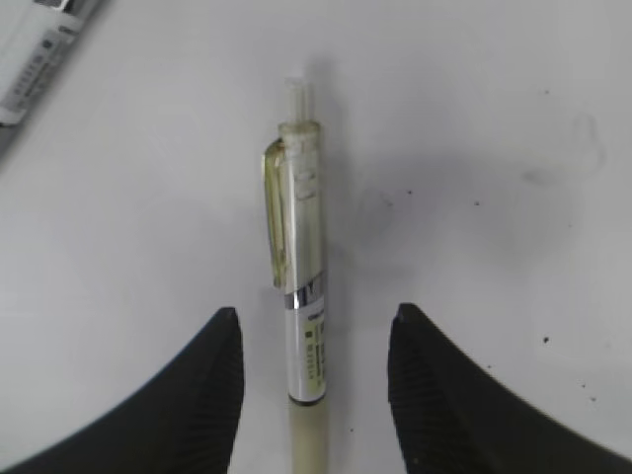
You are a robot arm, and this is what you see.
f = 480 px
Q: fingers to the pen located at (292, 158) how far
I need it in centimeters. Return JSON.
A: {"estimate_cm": 4.1}
